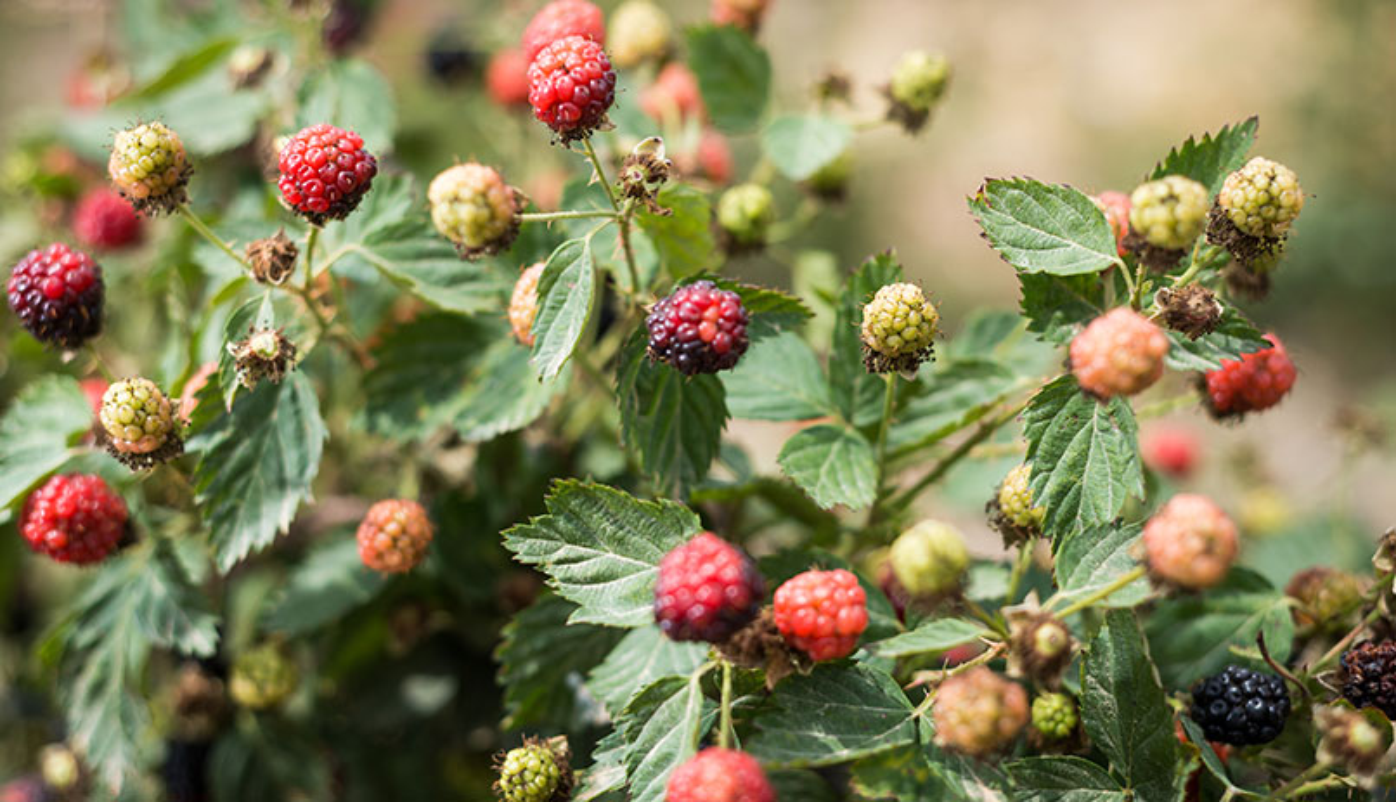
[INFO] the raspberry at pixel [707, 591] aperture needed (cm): 1.8
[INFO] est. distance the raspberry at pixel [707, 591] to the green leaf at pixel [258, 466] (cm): 11.1
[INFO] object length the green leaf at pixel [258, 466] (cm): 4.3
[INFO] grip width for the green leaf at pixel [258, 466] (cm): 2.5
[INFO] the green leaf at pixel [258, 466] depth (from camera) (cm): 30.3
